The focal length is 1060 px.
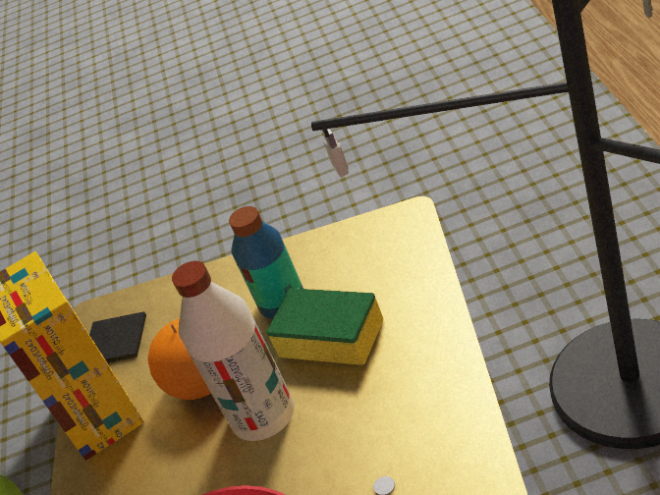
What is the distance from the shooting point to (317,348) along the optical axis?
39.40 inches

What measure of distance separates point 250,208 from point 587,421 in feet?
1.237

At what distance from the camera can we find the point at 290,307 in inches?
40.50

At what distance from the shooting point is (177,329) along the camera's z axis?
0.998 m

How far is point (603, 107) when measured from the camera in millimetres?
1181

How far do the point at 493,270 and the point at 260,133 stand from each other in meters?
0.430

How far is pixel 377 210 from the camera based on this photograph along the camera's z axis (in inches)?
45.71

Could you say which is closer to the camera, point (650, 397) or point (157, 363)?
point (650, 397)

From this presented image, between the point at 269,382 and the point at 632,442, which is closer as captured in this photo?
the point at 632,442

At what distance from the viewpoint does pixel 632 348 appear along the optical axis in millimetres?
852

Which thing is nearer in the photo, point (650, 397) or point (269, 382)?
point (650, 397)

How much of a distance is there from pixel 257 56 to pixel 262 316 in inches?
21.06

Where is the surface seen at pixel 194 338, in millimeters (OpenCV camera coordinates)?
(-113, 76, 887)

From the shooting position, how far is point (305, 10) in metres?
1.559

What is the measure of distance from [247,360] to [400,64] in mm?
595

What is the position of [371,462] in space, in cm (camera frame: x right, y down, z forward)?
(3.6, 18.4, 91.0)

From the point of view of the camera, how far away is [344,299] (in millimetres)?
1016
